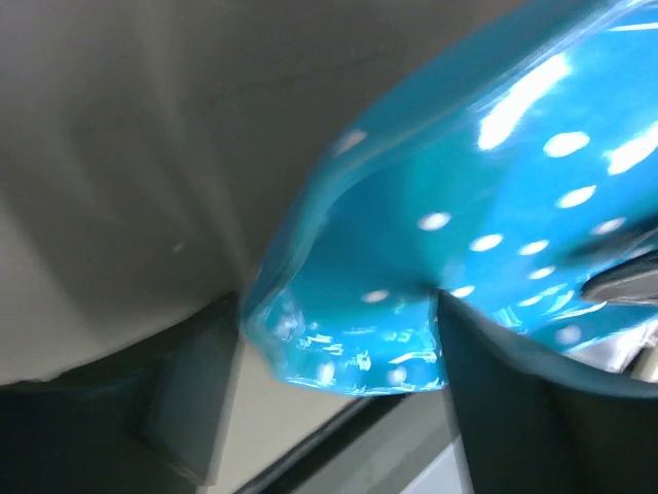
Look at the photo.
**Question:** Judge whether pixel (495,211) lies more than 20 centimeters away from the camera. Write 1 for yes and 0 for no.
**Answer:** 0

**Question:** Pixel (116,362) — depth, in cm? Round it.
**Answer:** 8

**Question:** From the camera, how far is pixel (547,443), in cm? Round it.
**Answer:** 7

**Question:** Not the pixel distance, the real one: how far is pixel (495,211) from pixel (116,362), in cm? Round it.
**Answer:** 11

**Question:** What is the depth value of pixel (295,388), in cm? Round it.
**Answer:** 20

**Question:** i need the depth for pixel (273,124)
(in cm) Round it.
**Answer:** 13

